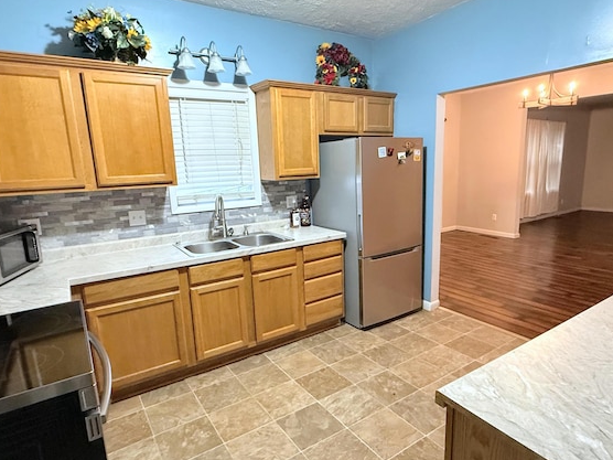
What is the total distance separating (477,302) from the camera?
3.67m

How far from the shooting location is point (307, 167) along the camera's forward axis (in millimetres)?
3151

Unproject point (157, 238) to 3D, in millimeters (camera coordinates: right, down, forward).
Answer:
(-1168, 71, 2857)

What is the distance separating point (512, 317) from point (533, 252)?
8.50 ft

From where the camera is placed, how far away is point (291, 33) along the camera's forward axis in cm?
326

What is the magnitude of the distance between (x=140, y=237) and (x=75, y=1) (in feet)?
5.30

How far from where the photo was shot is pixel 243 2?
282 cm

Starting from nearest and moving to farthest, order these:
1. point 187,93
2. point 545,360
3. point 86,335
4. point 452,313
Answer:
point 545,360 < point 86,335 < point 187,93 < point 452,313

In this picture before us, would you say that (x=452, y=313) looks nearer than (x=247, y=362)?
No

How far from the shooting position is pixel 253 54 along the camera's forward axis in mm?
3110

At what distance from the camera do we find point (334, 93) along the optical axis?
318cm

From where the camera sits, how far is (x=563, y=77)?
557 cm

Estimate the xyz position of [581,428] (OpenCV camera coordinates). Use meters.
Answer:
(0.61, 0.44, 0.76)

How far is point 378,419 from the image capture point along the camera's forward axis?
2070 millimetres

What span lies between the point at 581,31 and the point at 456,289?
2684 millimetres

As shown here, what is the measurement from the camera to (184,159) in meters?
2.97

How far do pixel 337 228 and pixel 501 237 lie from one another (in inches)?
177

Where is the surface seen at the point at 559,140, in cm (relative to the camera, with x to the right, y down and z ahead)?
(567, -200, 780)

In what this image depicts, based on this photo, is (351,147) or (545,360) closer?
(545,360)

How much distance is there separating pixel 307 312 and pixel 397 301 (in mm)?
913

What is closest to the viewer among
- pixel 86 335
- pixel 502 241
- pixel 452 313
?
pixel 86 335

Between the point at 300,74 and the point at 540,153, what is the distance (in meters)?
6.48

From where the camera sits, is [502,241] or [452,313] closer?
[452,313]
